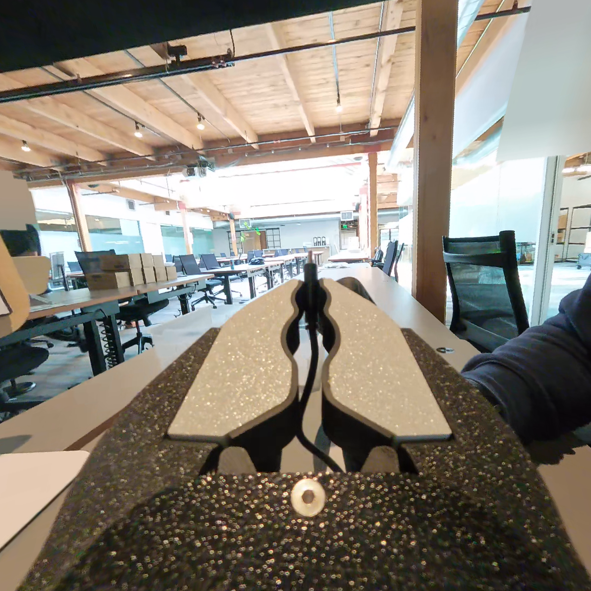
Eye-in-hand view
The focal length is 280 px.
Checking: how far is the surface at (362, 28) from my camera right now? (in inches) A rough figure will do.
134 in
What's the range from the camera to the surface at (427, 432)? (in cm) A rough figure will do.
6 cm
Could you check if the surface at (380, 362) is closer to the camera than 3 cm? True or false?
false
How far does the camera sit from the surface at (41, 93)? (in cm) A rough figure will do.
370 cm
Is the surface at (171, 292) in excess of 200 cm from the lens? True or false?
true
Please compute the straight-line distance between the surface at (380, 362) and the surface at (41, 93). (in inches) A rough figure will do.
210 in
